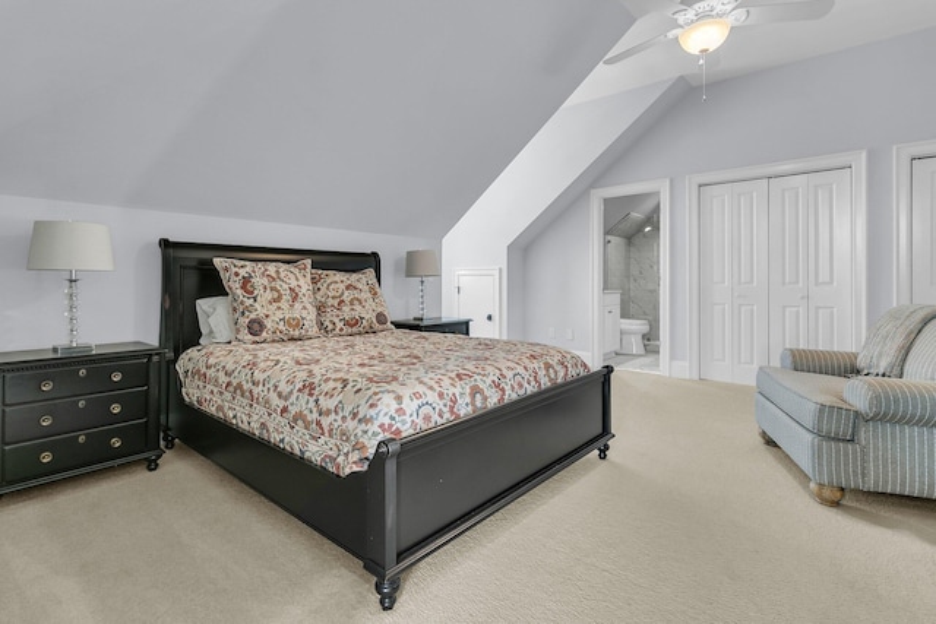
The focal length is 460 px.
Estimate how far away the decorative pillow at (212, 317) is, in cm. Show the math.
Edge pixels: (212, 296), (217, 342)
Real size ≈ 29.6 cm
Size in the image = √((217 − 212)² + (342 − 296)²) = 46 px
Distance from the camera = focal length × real size ÷ size in the image = 460 × 29.6 ÷ 46 = 296.0 cm
